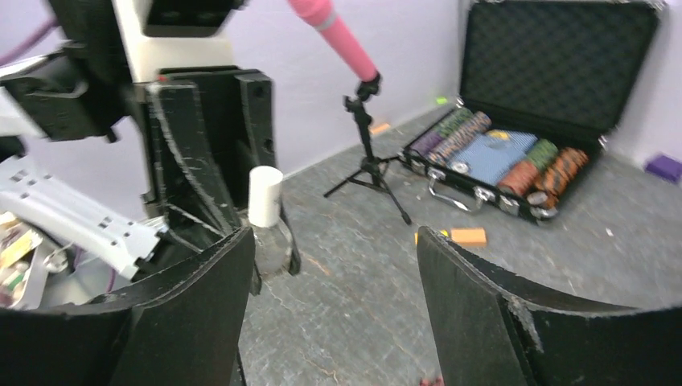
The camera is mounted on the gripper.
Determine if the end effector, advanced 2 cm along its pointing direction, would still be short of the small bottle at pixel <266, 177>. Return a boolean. True
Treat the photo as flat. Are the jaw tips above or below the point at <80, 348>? Above.
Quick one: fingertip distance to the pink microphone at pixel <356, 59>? 41.6 cm.
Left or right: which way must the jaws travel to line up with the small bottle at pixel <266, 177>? Left.
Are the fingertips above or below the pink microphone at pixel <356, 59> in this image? Below.
